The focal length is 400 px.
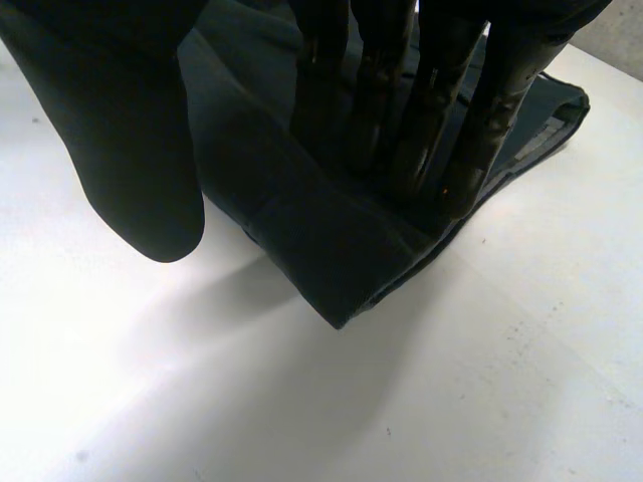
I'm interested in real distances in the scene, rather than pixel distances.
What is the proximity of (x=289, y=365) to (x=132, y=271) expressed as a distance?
7.4cm

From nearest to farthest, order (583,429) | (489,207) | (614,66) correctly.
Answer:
(583,429) → (489,207) → (614,66)

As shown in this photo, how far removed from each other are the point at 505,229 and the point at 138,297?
0.663 feet

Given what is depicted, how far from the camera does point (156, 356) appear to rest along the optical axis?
0.457 feet

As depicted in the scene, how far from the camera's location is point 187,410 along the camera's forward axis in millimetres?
130

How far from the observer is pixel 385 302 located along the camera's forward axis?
0.18m

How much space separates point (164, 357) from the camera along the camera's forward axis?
0.459 feet

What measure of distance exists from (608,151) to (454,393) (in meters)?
0.32

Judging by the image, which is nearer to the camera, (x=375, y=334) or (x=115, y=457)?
(x=115, y=457)

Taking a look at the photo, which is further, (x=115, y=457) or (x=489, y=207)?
(x=489, y=207)

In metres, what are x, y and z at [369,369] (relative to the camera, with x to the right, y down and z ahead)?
(0.020, 0.051, 0.155)

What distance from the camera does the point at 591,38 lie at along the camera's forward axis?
565 mm

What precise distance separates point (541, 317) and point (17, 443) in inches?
8.48

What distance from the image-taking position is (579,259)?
0.23 meters

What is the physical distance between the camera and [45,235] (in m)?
0.16

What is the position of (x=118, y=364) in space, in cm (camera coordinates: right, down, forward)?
(-6.9, 4.3, 13.5)

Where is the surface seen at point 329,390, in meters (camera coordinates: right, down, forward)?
(0.004, 0.056, 0.145)

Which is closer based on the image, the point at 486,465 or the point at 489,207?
the point at 486,465

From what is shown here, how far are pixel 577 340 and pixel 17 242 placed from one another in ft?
0.83

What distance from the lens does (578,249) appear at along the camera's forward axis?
24.1 cm

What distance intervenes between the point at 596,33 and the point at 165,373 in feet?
2.31

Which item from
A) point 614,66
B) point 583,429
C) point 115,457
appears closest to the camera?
point 115,457

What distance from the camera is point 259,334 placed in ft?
0.51
